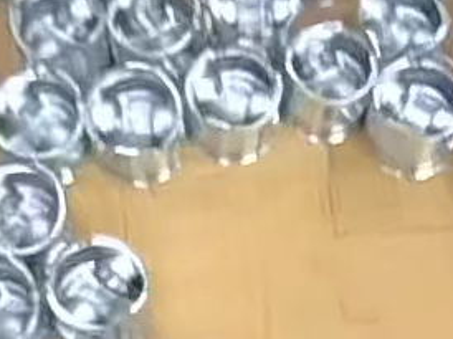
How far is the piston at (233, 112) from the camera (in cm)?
112.7
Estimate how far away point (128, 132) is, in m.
1.07
